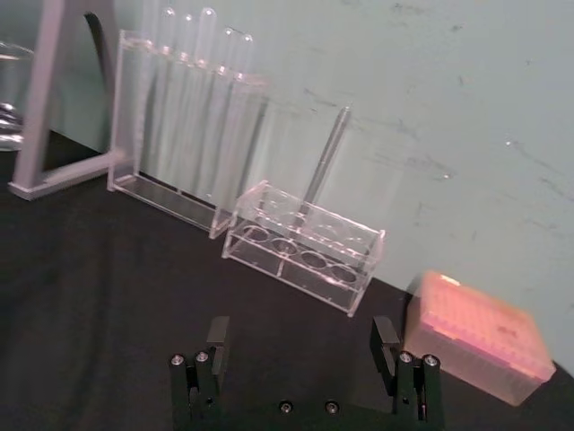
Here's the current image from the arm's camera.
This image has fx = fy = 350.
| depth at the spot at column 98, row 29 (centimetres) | 38 |
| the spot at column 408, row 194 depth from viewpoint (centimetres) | 39 |
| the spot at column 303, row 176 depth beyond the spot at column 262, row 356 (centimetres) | 14 |
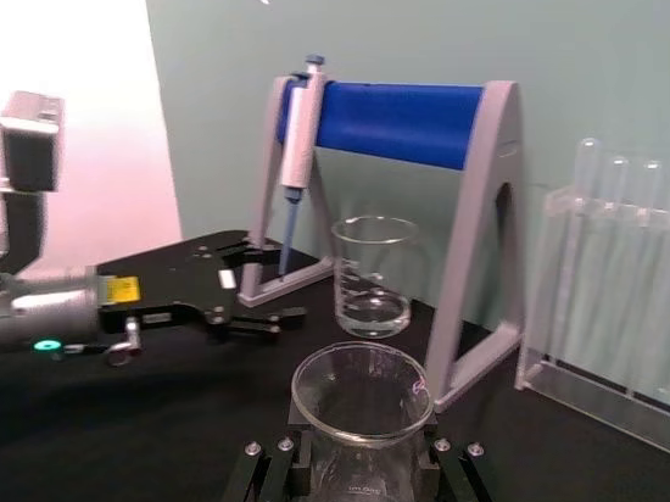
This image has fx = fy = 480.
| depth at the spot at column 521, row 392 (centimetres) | 44 |
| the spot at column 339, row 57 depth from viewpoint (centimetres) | 60 |
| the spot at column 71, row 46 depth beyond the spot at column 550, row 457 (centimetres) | 48 |
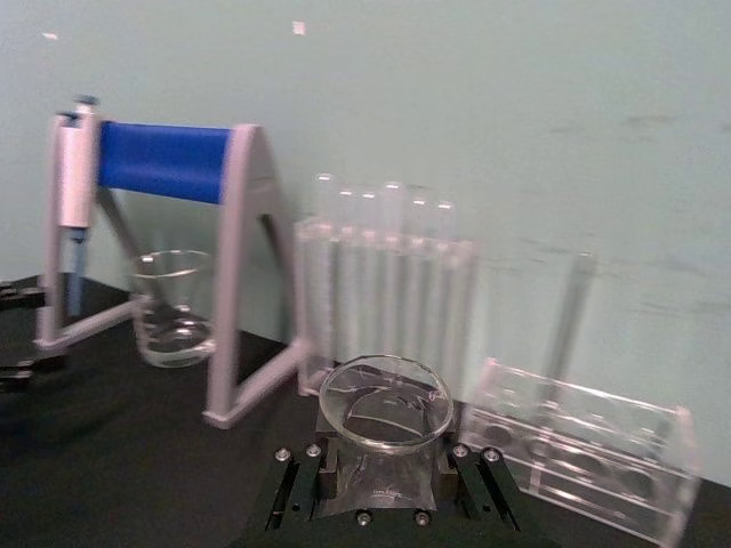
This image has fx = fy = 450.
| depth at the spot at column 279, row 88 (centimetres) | 46 |
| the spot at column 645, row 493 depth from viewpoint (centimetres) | 35 |
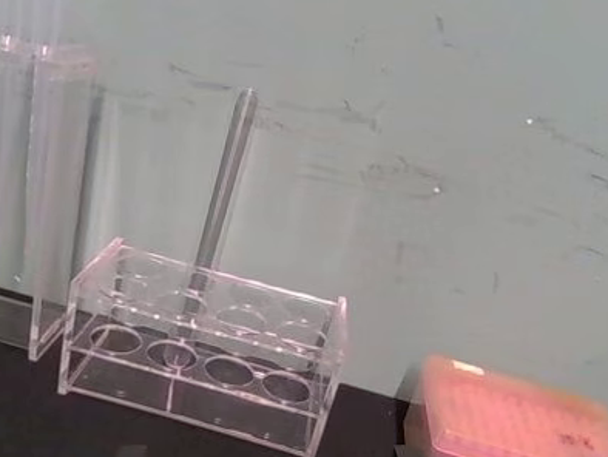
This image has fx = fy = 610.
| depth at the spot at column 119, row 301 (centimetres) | 39 |
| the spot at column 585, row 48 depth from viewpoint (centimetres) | 35 |
